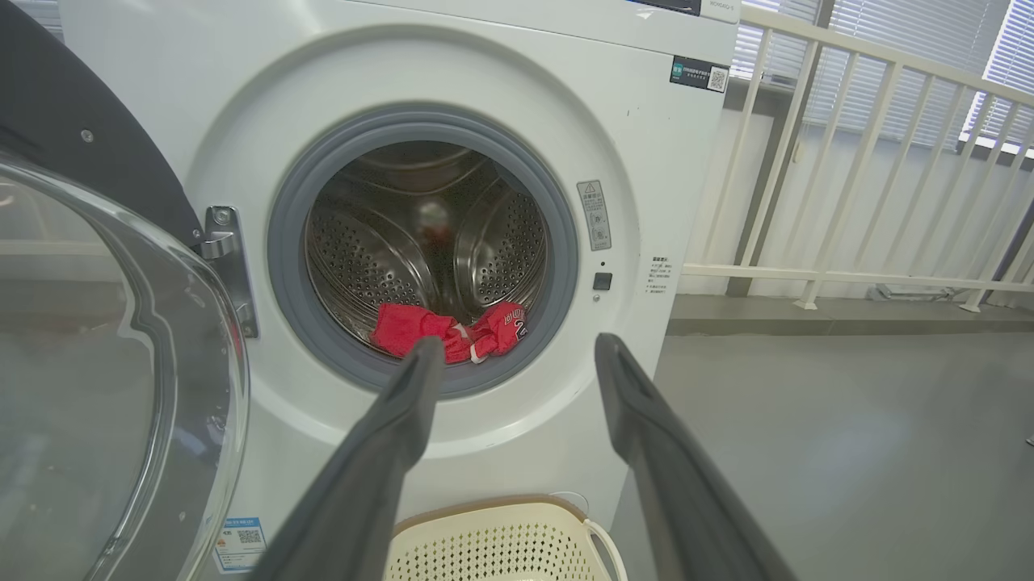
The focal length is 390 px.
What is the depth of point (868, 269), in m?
1.755
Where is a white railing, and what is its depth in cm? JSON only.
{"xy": [939, 248], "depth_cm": 177.5}
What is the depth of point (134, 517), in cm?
27.0
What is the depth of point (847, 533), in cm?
73.5
